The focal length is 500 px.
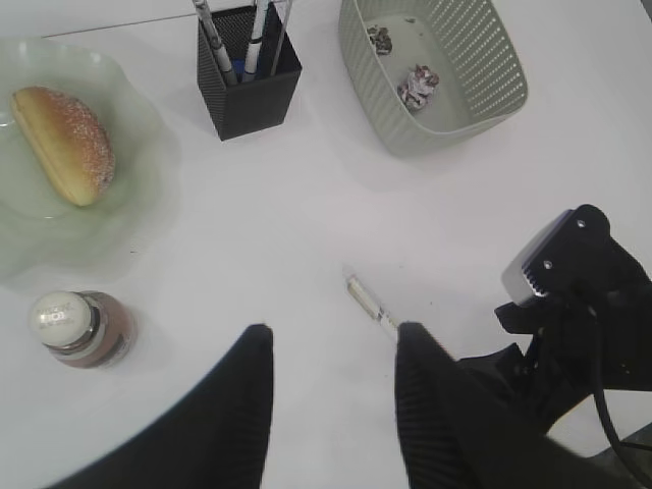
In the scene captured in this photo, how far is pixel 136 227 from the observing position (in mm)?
482

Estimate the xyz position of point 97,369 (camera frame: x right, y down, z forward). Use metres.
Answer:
(-0.204, 0.125, 0.444)

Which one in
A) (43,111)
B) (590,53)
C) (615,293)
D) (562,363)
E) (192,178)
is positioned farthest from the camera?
(590,53)

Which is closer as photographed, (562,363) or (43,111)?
(562,363)

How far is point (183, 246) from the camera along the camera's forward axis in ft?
1.605

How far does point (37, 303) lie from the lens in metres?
0.300

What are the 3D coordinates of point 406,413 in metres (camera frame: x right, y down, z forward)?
(0.017, 0.039, 0.106)

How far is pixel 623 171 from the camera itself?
0.647m

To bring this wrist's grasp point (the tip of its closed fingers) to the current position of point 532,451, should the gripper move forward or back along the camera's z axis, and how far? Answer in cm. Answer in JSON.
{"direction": "back", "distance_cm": 5.1}

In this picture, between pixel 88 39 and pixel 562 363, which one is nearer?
pixel 562 363

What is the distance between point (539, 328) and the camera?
311mm

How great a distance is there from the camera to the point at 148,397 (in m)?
0.448

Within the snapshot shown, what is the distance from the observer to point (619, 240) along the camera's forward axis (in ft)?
2.029

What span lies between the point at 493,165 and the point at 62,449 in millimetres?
527

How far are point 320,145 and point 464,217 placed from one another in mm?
184

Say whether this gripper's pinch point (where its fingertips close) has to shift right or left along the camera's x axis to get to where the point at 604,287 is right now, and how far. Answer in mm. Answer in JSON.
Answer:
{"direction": "right", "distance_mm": 152}

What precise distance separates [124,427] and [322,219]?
0.266 m

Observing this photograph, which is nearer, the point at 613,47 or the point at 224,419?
the point at 224,419

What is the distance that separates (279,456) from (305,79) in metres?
0.394

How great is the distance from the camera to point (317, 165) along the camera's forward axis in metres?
0.546

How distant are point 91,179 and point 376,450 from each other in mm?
362

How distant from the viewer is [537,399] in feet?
1.034

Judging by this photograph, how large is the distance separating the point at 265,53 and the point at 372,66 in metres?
0.112

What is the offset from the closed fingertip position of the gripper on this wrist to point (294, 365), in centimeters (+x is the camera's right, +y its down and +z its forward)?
(-3.5, 10.2, 36.5)

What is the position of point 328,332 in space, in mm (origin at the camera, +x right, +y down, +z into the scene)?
(0, 106, 502)

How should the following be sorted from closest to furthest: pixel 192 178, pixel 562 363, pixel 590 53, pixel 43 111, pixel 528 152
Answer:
1. pixel 562 363
2. pixel 43 111
3. pixel 192 178
4. pixel 528 152
5. pixel 590 53

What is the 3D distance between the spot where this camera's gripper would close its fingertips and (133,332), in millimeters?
359
